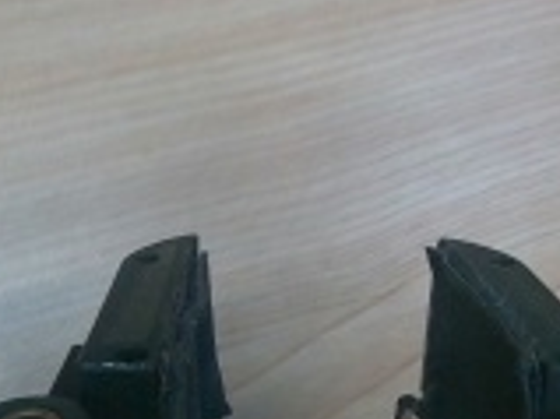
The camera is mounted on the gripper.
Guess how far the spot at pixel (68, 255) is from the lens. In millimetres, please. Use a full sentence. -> The camera is separated from the spot at pixel (68, 255) by 143mm.
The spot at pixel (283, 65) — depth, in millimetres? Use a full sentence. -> Measured from the camera, the spot at pixel (283, 65) is 168mm away.
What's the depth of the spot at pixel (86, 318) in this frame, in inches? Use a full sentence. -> The z-distance from the camera to the spot at pixel (86, 318) is 5.4in.
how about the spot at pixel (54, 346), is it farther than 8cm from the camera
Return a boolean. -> True
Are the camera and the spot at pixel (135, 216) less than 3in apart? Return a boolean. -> False
